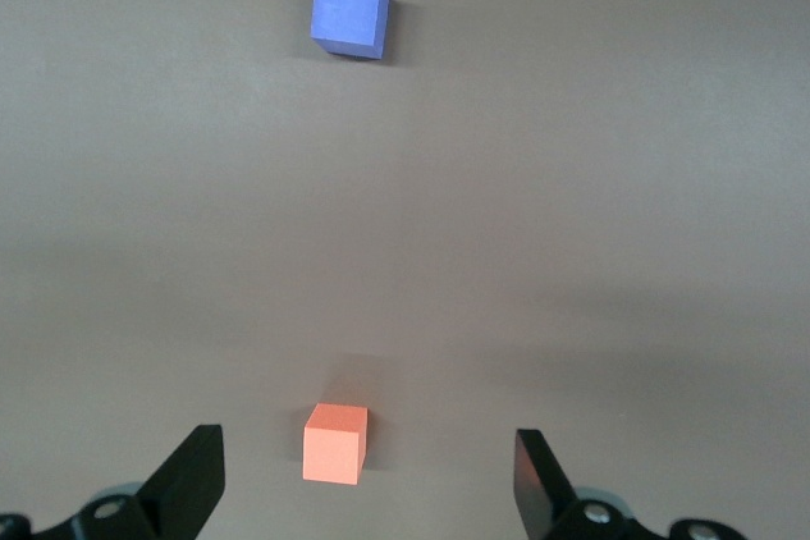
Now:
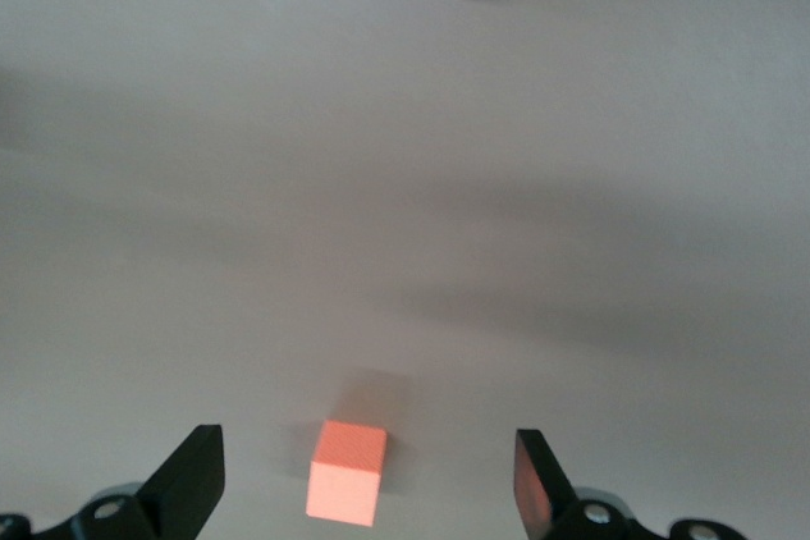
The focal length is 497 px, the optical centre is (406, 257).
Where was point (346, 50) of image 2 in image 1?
[308, 109]
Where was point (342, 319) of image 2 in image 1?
[322, 311]
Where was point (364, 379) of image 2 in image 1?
[344, 362]
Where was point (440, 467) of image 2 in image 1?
[416, 440]
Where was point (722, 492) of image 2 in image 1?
[661, 442]
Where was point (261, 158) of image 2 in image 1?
[254, 190]
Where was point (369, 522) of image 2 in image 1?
[354, 481]
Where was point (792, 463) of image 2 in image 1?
[713, 408]
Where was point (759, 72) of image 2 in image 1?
[599, 93]
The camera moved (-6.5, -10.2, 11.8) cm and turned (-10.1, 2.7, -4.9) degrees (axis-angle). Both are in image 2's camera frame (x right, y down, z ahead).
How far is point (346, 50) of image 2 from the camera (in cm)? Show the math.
Same point in image 1: (308, 109)
Lens distortion: small
With the camera's turn undone = (308, 109) rotated by (10.1, -2.7, 4.9) degrees = (293, -5)
Disparity in y = -5 - 50 = -55 px
Pixels from centre = -5 - 257 = -262 px
Depth = (focal length · move down - pixels from centre · move ahead) / disparity = (497 · (-10.2) - (-262) · 11.8) / (-55) = (-5069.4 - (-3091.6)) / (-55) = -1977.8 / (-55) = 36.0 cm
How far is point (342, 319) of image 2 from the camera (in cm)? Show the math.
Same point in image 1: (322, 311)
Lens distortion: small
With the camera's turn undone = (322, 311) rotated by (10.1, -2.7, 4.9) degrees = (297, 215)
Disparity in y = 215 - 319 = -104 px
Pixels from centre = 215 - 257 = -42 px
Depth = (focal length · move down - pixels from centre · move ahead) / disparity = (497 · (-10.2) - (-42) · 11.8) / (-104) = (-5069.4 - (-495.6)) / (-104) = -4573.8 / (-104) = 44.0 cm
